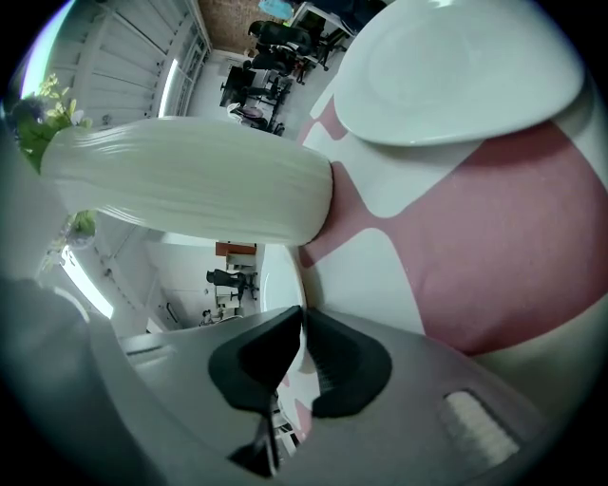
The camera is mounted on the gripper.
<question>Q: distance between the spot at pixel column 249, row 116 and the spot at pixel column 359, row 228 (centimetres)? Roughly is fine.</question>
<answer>334 centimeters</answer>
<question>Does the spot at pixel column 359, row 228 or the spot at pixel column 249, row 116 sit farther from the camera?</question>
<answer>the spot at pixel column 249, row 116</answer>
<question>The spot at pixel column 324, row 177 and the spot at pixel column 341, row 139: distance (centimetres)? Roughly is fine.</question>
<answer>4 centimeters</answer>
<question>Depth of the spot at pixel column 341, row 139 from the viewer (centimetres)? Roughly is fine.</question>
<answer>9 centimeters</answer>
